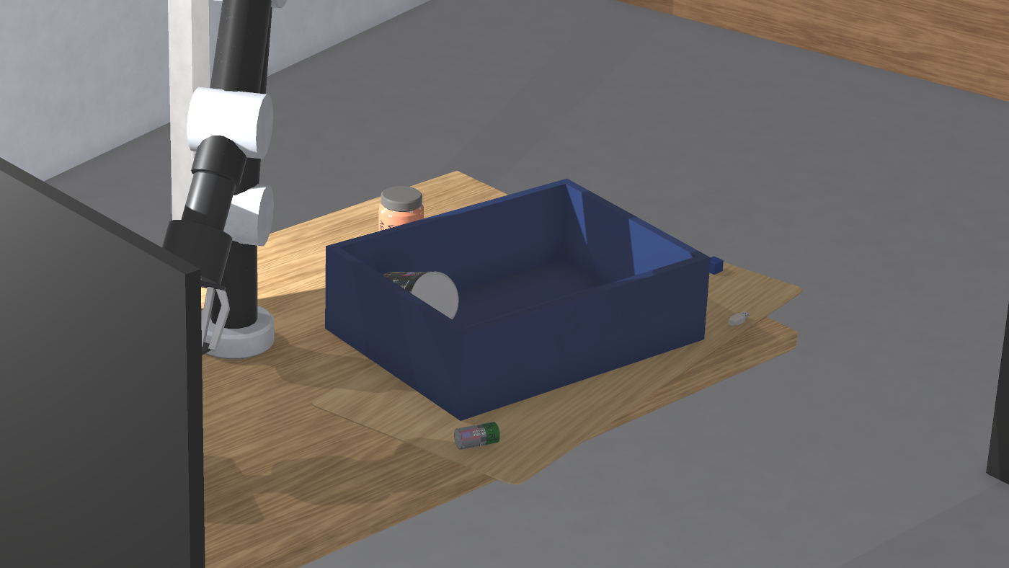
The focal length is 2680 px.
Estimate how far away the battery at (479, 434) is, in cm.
333.5
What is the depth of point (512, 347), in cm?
332.6
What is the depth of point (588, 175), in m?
6.289
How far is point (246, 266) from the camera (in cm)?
341.5
